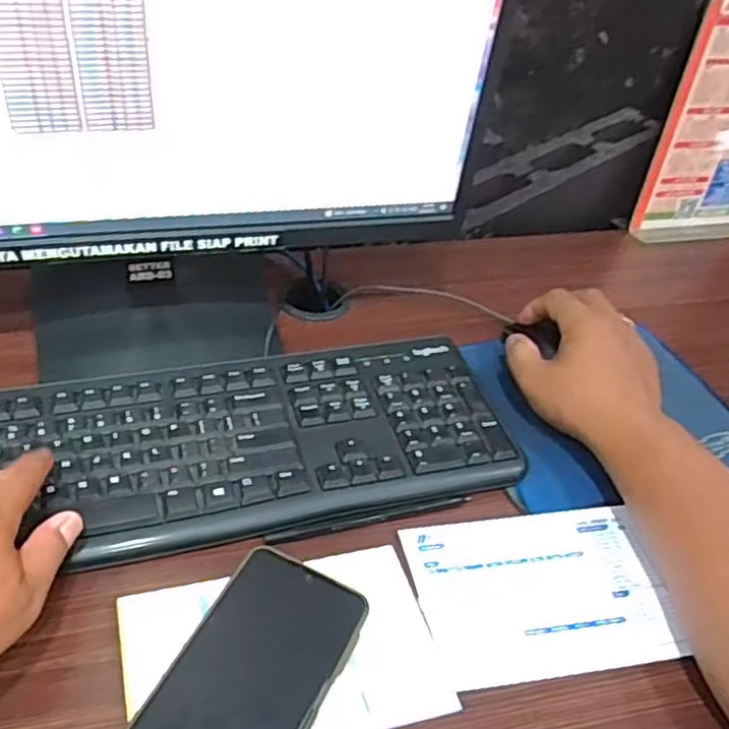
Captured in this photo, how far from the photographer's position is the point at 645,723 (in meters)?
0.354

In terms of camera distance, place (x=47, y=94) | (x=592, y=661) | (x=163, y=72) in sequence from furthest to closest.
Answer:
(x=163, y=72) > (x=47, y=94) > (x=592, y=661)

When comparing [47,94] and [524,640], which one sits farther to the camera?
[47,94]

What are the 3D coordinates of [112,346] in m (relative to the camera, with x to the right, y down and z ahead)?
(-0.200, -0.013, 0.523)

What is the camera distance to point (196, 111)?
0.542 meters

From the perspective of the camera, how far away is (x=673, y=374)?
575 millimetres

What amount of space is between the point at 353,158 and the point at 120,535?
347 mm

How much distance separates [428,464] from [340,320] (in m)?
0.200

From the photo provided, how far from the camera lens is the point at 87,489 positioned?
0.397 m

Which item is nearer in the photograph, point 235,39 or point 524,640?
point 524,640

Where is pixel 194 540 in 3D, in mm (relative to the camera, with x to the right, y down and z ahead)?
(-104, 107, 391)

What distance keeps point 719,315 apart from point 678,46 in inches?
10.23

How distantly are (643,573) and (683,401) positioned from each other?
0.615ft

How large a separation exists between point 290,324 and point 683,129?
44.6 centimetres

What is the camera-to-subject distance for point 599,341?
0.491 m

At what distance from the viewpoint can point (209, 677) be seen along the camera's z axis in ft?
1.044

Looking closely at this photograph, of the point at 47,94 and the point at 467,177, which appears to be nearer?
the point at 47,94

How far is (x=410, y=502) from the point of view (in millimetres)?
440

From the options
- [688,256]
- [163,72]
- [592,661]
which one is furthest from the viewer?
[688,256]

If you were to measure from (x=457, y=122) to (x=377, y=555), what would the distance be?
32.3cm

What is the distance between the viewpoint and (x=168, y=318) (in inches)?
21.81

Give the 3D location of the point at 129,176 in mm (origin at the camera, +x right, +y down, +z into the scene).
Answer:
(-186, -144, 540)

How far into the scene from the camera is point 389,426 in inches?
18.69
